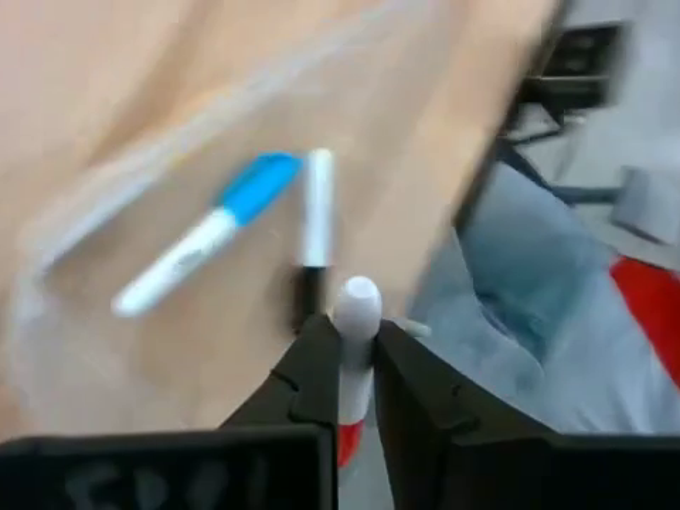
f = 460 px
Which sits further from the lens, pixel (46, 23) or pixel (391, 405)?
pixel (46, 23)
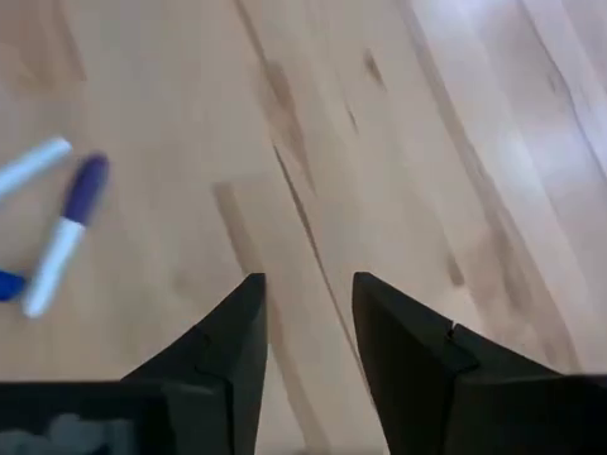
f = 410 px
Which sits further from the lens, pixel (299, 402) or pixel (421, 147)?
pixel (421, 147)
